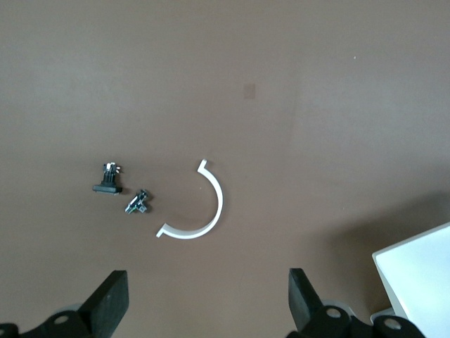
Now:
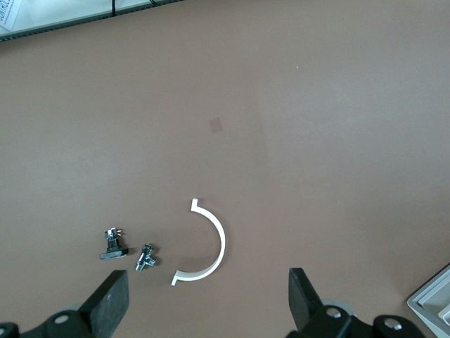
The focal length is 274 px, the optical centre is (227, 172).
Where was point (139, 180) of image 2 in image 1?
[153, 123]
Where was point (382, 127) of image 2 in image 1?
[414, 148]
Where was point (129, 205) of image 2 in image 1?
[136, 145]
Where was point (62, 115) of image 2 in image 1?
[89, 26]
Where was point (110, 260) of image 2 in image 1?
[101, 193]
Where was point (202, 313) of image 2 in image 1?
[178, 270]
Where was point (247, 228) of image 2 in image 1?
[246, 205]
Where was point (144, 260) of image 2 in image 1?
[136, 204]
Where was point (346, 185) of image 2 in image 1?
[357, 194]
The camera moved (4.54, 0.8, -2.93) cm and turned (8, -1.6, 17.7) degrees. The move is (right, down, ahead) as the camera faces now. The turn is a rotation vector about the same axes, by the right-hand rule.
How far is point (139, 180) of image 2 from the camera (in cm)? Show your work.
Match in image 1: (153, 123)
Lens distortion: small
With the camera's turn undone = (153, 123) rotated by (-8, 1.6, -17.7) degrees = (156, 184)
Disparity in x = 156 - 139 = 17 px
Pixels from centre = 156 - 227 = -71 px
Depth = (focal length * move right - pixels from centre * move ahead) / disparity = (274 * 4.54 - (-71) * (-2.93)) / 17 = (1243.96 - 208.03) / 17 = 1035.93 / 17 = 60.9 cm
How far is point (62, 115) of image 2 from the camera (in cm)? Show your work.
Match in image 1: (89, 26)
Lens distortion: small
With the camera's turn undone = (89, 26) rotated by (-8, 1.6, -17.7) degrees = (75, 117)
Disparity in x = 75 - 62 = 13 px
Pixels from centre = 75 - 227 = -152 px
Depth = (focal length * move right - pixels from centre * move ahead) / disparity = (274 * 4.54 - (-152) * (-2.93)) / 13 = (1243.96 - 445.36) / 13 = 798.6 / 13 = 61.4 cm
